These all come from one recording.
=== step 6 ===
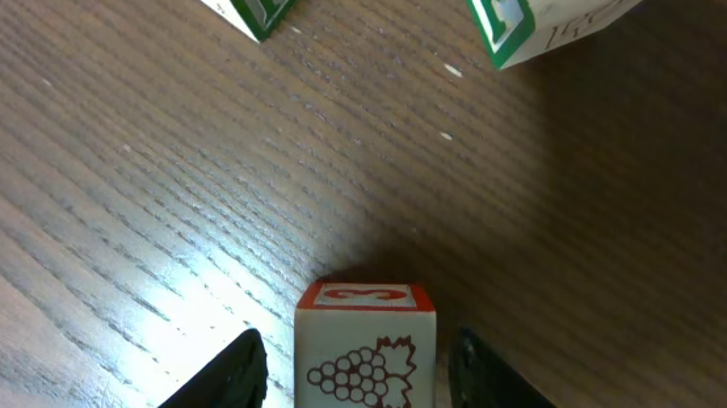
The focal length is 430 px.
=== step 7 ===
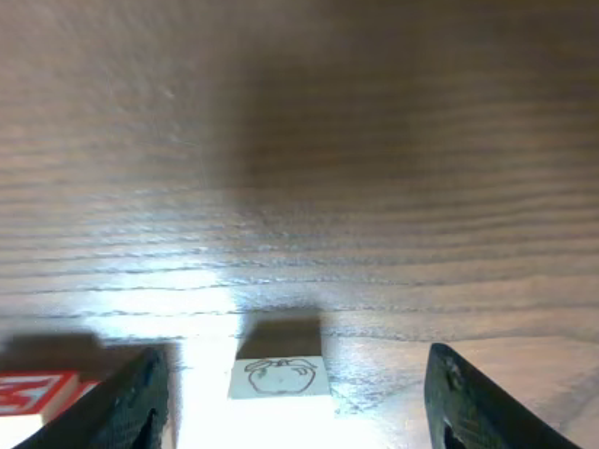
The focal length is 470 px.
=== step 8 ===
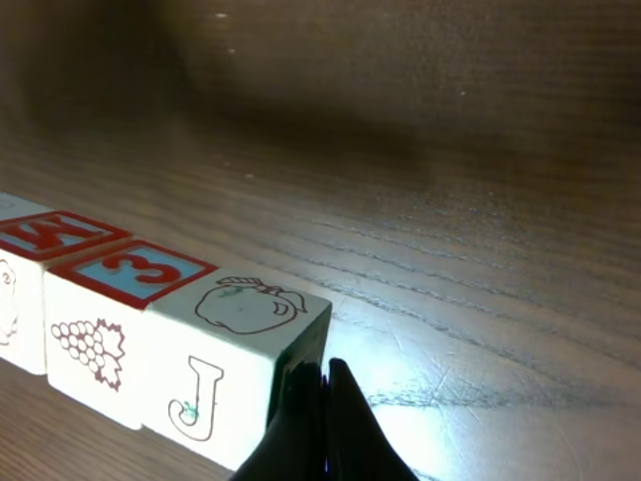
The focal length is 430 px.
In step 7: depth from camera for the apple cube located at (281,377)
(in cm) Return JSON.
{"value_cm": 14.6}
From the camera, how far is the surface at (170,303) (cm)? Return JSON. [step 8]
{"value_cm": 9.4}
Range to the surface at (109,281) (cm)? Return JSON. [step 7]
{"value_cm": 15.4}
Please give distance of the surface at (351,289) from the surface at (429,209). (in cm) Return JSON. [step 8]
{"value_cm": 4.8}
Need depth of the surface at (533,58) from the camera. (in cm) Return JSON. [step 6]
{"value_cm": 11.7}
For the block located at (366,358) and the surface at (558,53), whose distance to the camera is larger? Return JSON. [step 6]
{"value": "surface at (558,53)"}
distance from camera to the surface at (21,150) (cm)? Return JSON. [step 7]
{"value_cm": 14.8}
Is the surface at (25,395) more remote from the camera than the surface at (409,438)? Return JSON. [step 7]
{"value": false}
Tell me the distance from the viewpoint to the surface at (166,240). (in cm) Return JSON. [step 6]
{"value_cm": 11.9}
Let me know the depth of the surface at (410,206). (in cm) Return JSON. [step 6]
{"value_cm": 11.7}
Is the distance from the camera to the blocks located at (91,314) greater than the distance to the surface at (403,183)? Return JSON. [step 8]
{"value": false}
